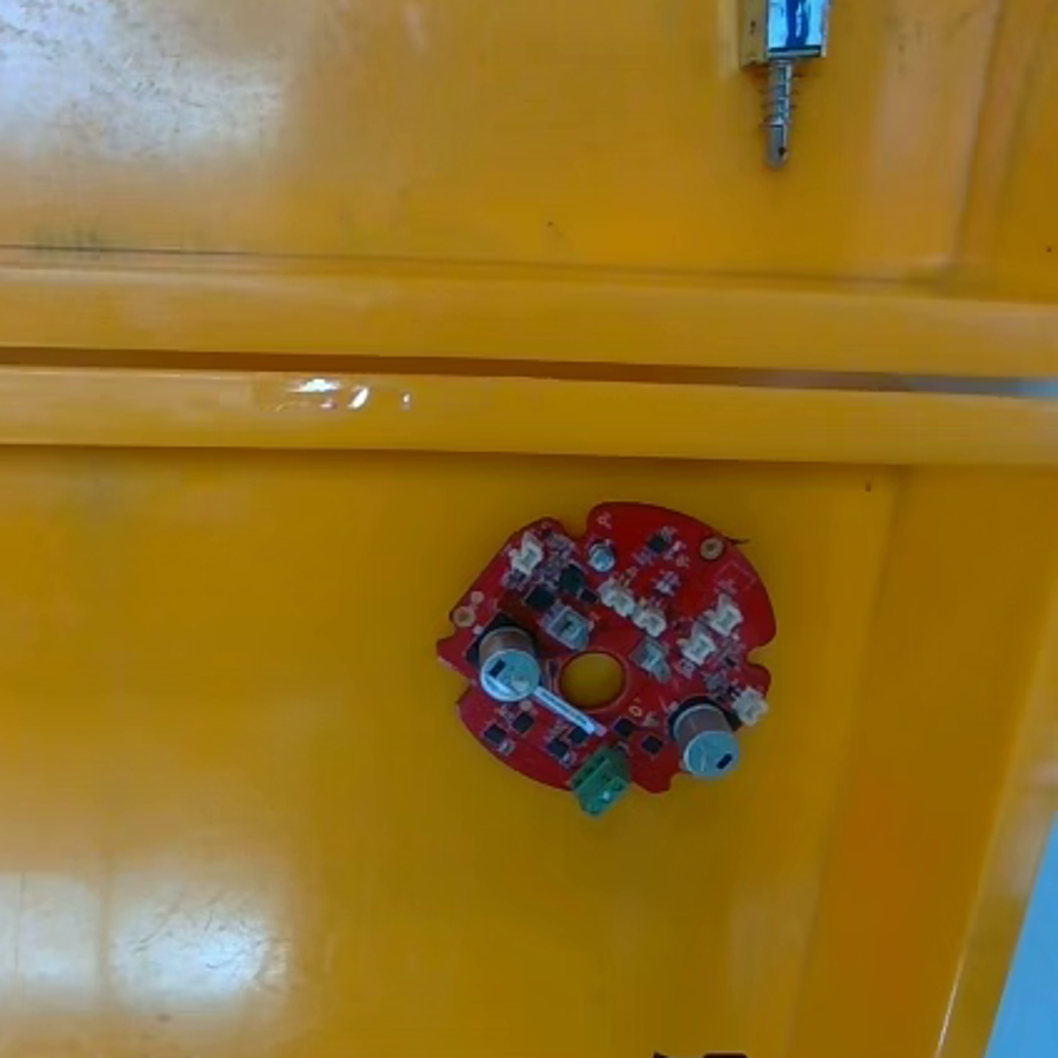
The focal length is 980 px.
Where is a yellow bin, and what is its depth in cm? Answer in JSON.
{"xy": [203, 310], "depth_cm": 19.1}
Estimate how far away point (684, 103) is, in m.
0.240
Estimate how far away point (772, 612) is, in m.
0.272
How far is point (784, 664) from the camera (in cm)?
29.3
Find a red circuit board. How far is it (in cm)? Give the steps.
Location: (709, 605)
Endpoints: (442, 640), (752, 649)
Size in pixels = √((752 − 442)² + (649 − 640)²) = 310 px
Actual size ≈ 8.7 cm
Distance from the camera = focal length × actual size ÷ size in pixels = 980 × 8.7 ÷ 310 = 27.5 cm
